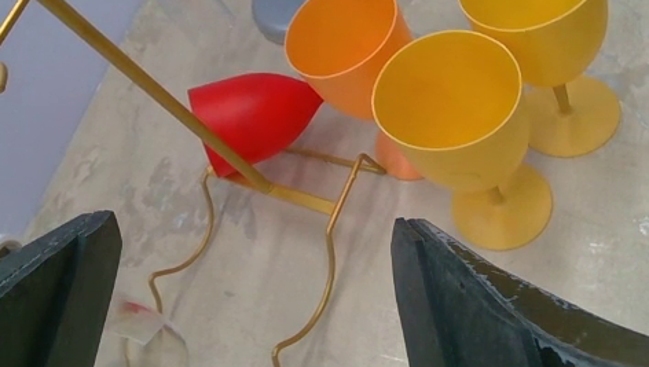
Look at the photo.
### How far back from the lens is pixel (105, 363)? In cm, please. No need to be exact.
28 centimetres

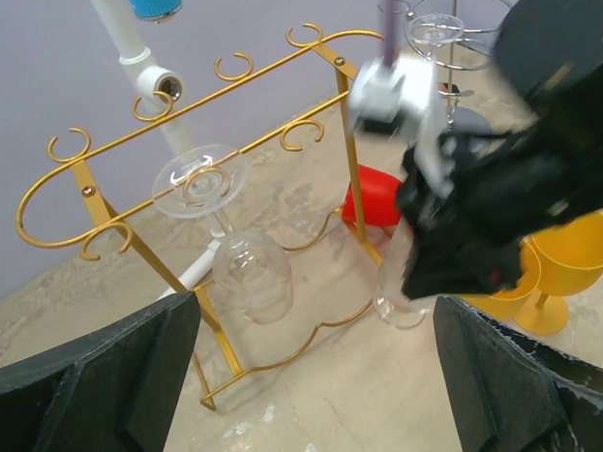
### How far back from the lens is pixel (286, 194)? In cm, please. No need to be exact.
74 centimetres

